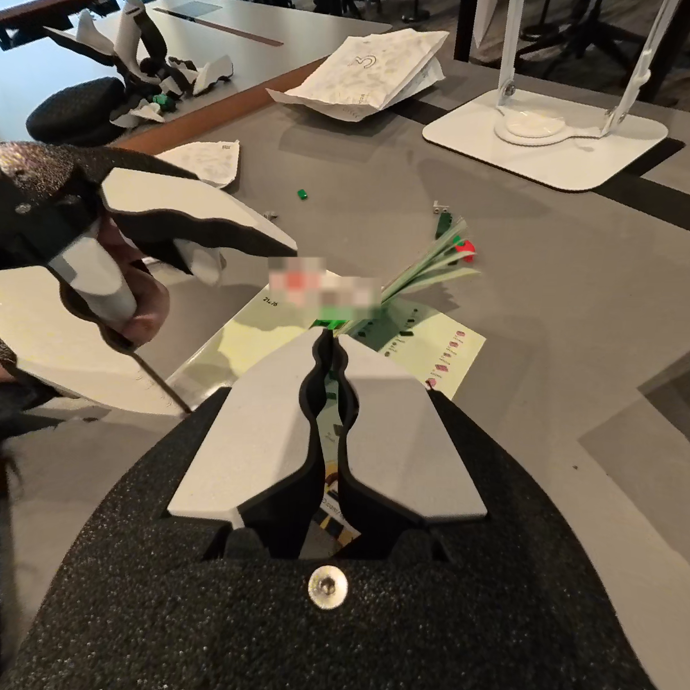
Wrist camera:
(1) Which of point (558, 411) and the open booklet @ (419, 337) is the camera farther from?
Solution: the open booklet @ (419, 337)
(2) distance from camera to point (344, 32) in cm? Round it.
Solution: ~66 cm
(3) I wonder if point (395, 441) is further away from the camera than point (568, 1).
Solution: no
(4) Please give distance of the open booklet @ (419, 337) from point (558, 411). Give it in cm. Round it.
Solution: ~10 cm
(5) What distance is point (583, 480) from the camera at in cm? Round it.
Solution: ~19 cm
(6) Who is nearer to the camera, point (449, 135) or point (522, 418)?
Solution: point (522, 418)
